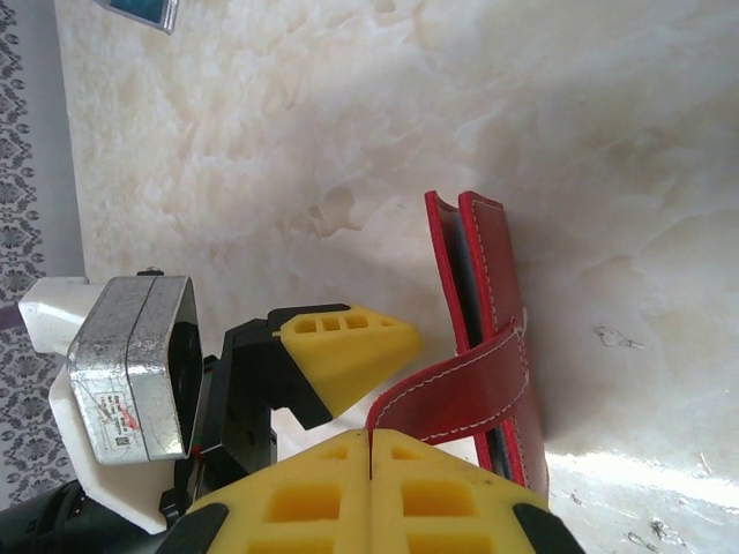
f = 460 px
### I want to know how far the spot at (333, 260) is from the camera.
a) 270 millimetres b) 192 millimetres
a

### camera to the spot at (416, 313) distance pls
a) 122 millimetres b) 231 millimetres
b

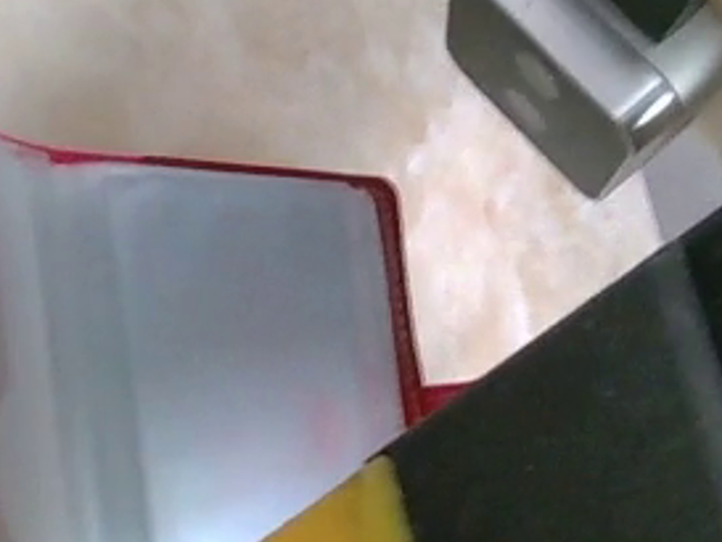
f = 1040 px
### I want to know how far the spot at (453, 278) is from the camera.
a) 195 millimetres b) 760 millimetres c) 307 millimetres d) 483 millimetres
c

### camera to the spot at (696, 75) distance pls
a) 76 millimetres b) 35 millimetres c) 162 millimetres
c

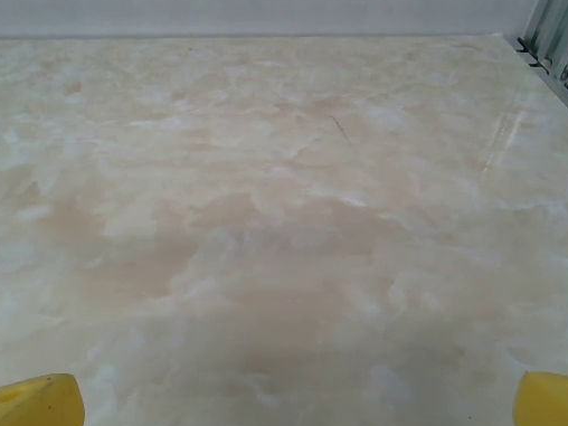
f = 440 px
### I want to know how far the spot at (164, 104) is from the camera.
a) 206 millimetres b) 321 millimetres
b

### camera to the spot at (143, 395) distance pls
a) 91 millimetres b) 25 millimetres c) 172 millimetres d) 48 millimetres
c

